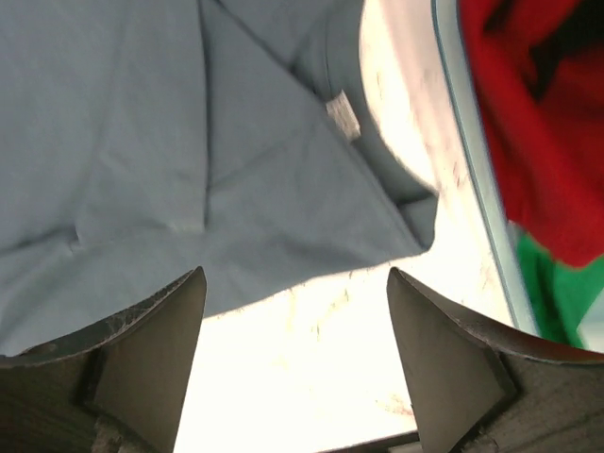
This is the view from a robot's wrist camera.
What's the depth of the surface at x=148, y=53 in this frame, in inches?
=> 9.8 inches
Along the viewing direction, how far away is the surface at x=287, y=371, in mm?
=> 335 millimeters
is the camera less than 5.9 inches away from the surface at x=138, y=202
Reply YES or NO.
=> NO
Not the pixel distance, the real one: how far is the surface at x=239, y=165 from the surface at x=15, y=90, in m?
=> 0.173 meters
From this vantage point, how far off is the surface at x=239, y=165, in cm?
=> 27.1 centimeters
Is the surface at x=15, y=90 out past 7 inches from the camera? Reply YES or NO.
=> YES
